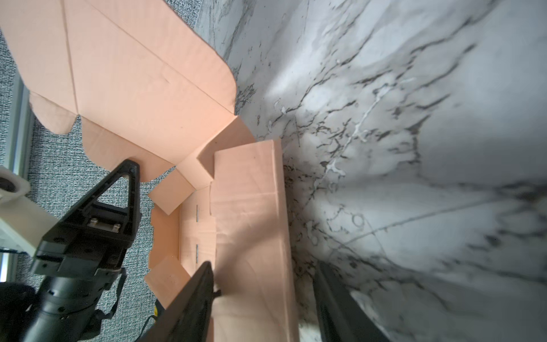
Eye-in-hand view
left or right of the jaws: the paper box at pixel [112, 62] Left
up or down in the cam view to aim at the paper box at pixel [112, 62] Up
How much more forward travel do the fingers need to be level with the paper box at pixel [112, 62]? About 5.5 cm
